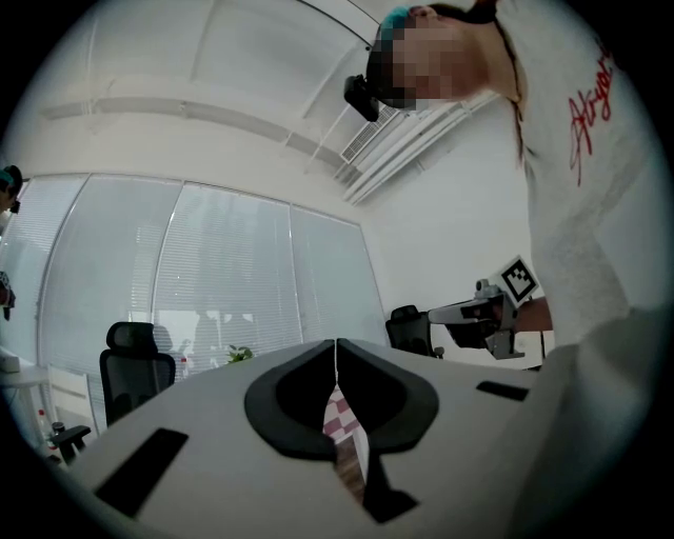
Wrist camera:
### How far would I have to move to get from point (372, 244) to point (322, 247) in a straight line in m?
0.86

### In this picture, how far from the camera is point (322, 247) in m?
1.73

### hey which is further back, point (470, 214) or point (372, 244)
point (372, 244)

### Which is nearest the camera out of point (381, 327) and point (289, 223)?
point (289, 223)

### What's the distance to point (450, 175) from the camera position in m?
1.54

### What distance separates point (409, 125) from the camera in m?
1.40

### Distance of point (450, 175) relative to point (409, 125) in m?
0.77

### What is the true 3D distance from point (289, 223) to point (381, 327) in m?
1.60

